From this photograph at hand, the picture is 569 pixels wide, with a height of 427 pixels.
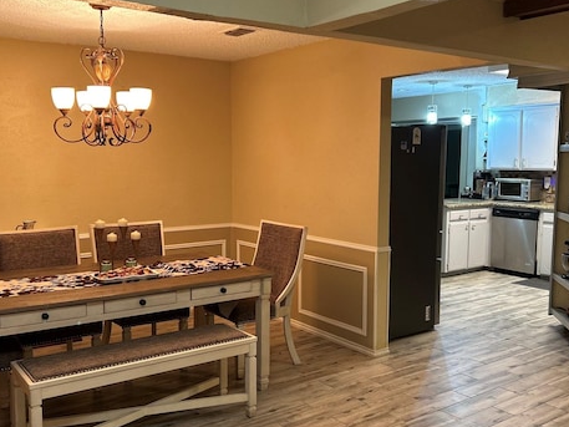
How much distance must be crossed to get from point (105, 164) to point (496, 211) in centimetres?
500

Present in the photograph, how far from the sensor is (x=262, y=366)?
3664mm

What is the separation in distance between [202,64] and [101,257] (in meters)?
2.41

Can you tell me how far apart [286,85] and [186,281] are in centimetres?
241

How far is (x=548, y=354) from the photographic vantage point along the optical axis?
14.9 ft

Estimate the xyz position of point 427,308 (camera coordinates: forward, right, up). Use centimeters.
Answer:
(500, 124, -82)

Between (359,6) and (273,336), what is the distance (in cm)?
322

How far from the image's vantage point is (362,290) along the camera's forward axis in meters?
4.47

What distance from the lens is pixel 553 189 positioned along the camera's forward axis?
7528 mm

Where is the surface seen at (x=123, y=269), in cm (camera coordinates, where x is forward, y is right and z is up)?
(359, -103, -36)

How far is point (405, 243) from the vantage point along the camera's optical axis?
4.76 m

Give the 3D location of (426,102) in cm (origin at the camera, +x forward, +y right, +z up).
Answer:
(855, 210, 164)

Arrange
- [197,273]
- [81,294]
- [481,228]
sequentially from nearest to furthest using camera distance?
[81,294] < [197,273] < [481,228]

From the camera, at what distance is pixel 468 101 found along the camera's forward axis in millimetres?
8098

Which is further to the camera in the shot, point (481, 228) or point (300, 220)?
point (481, 228)

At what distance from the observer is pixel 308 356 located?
14.4 feet

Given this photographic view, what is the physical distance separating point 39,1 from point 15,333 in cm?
197

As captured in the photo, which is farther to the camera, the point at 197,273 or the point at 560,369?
the point at 560,369

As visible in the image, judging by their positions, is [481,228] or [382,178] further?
[481,228]

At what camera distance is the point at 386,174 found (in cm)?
433

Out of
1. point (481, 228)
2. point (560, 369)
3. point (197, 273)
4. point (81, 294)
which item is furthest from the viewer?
point (481, 228)

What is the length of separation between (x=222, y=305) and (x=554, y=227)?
3.37 meters

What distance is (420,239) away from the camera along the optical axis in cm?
486
